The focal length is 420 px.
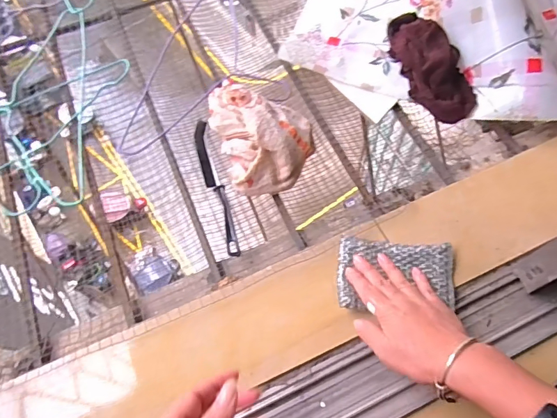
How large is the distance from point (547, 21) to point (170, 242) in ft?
2.189

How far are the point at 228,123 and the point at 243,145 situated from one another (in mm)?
35

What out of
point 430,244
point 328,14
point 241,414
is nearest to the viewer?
point 241,414

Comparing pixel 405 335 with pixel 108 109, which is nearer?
pixel 405 335

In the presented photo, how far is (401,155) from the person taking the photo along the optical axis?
591 millimetres

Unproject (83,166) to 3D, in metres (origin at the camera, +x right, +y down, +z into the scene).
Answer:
(-0.270, -0.059, 0.592)

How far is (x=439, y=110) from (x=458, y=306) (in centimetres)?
27.4

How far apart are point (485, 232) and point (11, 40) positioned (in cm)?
78.3

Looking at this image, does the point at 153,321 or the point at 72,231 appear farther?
the point at 72,231

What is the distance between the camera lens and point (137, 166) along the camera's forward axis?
23.12 inches

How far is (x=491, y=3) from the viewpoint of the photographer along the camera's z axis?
560mm

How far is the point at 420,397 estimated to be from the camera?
0.421 m

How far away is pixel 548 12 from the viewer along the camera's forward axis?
0.655m

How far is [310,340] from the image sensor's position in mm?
464

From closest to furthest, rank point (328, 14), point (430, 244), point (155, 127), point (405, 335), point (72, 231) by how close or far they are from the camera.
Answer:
point (405, 335) → point (430, 244) → point (72, 231) → point (155, 127) → point (328, 14)

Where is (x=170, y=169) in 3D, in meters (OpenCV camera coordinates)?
(-0.150, -0.055, 0.591)

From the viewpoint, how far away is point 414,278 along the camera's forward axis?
473 millimetres

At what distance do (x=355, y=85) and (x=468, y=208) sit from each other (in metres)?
0.238

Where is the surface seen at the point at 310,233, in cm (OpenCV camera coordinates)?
(4.1, 3.1, 54.3)

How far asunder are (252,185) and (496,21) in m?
0.395

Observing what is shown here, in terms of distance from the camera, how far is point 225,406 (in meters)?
0.318

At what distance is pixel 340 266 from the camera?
0.492 m

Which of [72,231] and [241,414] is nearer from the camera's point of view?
[241,414]
